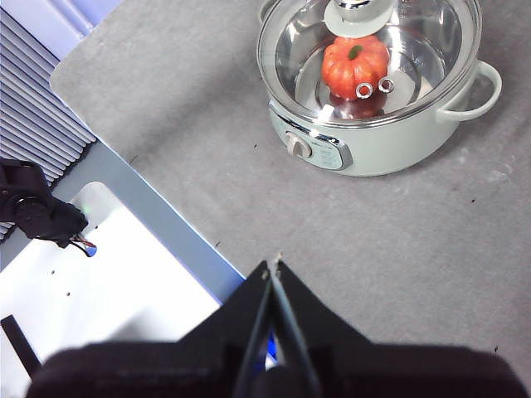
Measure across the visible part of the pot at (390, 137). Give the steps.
Physical size ≈ 24.1 cm
Edge pixels: (266, 88), (502, 88)
Apparent size = 502 - 266 = 236 px
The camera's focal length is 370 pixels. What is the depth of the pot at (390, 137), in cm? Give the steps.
Distance from the camera = focal length · physical size / apparent size = 370 · 24.1 / 236 = 37.8 cm
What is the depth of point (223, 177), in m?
0.557
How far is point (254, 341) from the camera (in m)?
0.087
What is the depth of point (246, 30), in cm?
65.6
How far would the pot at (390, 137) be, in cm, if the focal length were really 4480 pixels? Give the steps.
Distance from the camera = focal length · physical size / apparent size = 4480 · 24.1 / 236 = 457.5 cm
